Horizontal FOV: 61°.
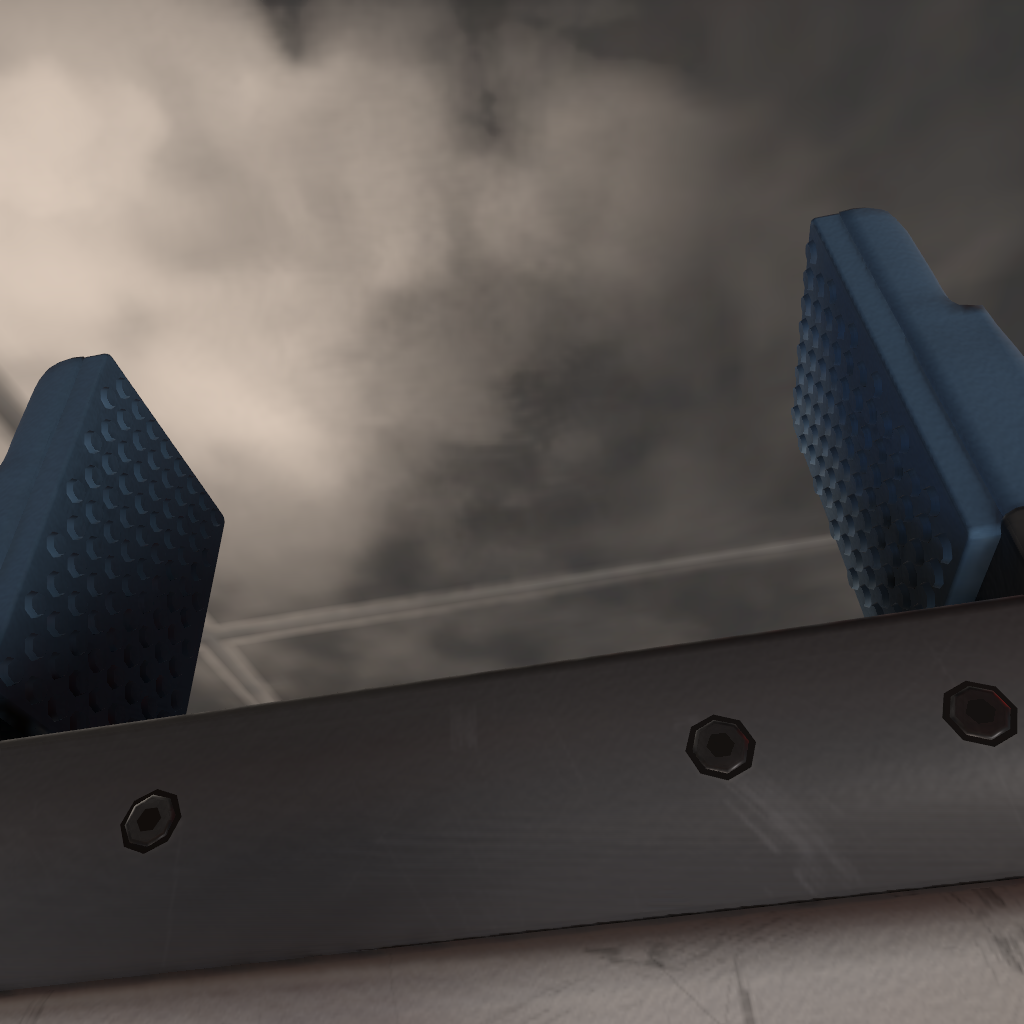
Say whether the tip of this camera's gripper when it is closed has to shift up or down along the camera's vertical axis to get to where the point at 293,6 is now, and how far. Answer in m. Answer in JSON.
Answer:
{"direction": "up", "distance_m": 0.079}

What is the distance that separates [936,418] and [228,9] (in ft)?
0.501

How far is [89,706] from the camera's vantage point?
0.104 m

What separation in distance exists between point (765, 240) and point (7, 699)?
0.617ft

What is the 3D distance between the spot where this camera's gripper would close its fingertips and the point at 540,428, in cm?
12.9

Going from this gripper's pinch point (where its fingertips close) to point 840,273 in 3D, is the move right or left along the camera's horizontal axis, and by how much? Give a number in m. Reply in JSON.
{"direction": "right", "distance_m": 0.044}

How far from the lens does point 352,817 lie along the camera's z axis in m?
0.064

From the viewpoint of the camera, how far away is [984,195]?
0.207 metres

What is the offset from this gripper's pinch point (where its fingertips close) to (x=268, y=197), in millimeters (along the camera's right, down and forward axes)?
(-49, -53, 67)

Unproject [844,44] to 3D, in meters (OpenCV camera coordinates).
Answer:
(0.068, -0.096, 0.178)

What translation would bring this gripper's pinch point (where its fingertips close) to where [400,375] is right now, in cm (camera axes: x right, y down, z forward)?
(-2.5, -1.9, 10.9)

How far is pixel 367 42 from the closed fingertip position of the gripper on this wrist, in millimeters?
89

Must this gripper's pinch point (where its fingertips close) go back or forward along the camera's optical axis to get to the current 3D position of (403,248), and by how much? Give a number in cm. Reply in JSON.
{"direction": "forward", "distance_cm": 7.9}

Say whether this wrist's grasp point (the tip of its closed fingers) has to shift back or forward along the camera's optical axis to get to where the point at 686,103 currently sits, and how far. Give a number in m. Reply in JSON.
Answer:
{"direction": "forward", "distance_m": 0.056}

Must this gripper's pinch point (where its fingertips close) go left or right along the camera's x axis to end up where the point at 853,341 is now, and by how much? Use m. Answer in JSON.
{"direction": "right", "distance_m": 0.045}

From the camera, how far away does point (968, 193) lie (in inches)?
8.11

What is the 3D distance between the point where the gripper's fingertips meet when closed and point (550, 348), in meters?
0.109

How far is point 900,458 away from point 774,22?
0.407 feet

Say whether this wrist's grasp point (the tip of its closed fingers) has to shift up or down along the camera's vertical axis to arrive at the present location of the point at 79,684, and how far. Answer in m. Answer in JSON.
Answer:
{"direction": "down", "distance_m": 0.038}

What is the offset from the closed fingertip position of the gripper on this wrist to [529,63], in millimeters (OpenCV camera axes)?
(9, -73, 48)
